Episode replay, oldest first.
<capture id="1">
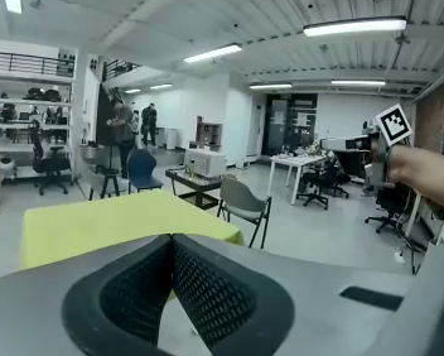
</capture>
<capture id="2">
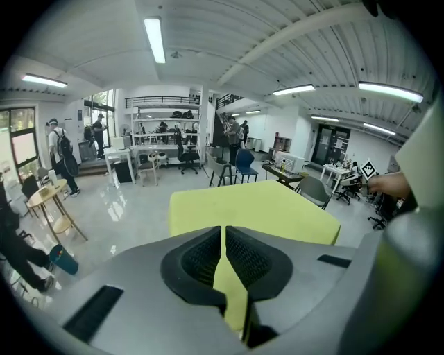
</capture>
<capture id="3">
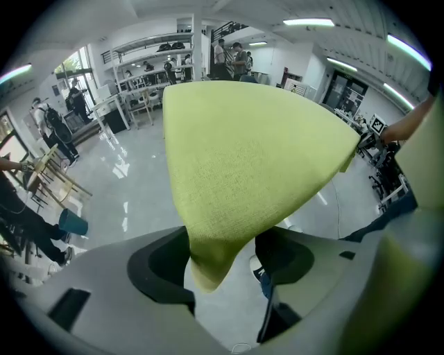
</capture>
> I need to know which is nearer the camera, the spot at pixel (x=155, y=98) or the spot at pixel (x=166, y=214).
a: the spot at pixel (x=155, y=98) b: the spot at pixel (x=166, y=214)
b: the spot at pixel (x=166, y=214)
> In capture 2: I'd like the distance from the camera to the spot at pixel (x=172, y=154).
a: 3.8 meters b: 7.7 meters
a: 3.8 meters
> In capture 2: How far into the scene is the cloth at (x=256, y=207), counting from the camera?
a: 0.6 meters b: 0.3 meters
a: 0.6 meters
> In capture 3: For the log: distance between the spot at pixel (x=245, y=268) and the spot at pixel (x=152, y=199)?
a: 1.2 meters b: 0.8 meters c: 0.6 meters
a: 1.2 meters
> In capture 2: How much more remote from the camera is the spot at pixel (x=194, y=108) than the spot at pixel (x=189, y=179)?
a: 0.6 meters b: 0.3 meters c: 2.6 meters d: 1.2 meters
a: 0.6 meters
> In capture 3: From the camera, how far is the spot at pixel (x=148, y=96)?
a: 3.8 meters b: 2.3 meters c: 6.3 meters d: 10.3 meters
b: 2.3 meters
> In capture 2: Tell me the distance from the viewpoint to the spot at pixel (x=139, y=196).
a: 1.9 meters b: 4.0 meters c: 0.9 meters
a: 1.9 meters
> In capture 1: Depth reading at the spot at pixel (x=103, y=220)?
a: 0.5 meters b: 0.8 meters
b: 0.8 meters
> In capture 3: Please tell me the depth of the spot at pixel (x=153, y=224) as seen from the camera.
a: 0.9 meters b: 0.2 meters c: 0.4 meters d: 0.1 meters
a: 0.9 meters
